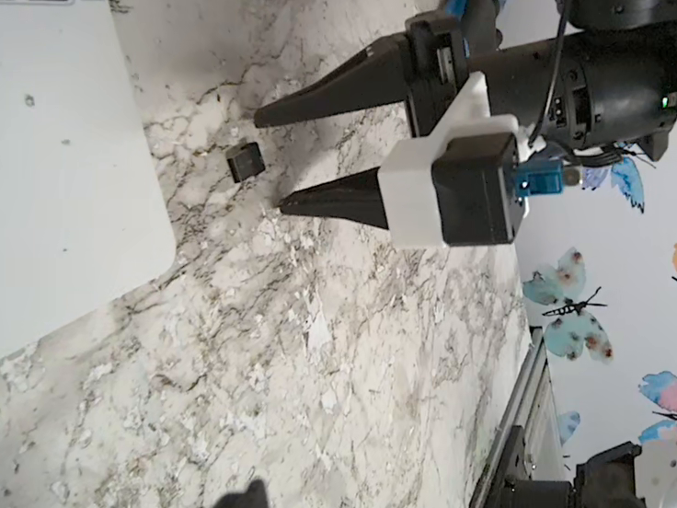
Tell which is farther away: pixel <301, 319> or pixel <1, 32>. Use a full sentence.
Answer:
Of pixel <301, 319> and pixel <1, 32>, the more distant from the viewpoint is pixel <301, 319>.
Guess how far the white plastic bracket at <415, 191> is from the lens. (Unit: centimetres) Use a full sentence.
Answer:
The distance between the lens and the white plastic bracket at <415, 191> is 19.8 cm.
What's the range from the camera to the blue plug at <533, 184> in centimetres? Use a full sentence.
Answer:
The blue plug at <533, 184> is at a depth of 20.1 cm.
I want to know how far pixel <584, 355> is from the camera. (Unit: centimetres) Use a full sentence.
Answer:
The distance between the lens and pixel <584, 355> is 82.2 cm.
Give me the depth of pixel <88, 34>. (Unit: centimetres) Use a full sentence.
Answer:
Pixel <88, 34> lies at roughly 22.1 cm from the camera.
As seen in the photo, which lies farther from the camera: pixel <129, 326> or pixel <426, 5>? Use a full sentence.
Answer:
Of the pair pixel <129, 326> and pixel <426, 5>, the one farther out is pixel <426, 5>.
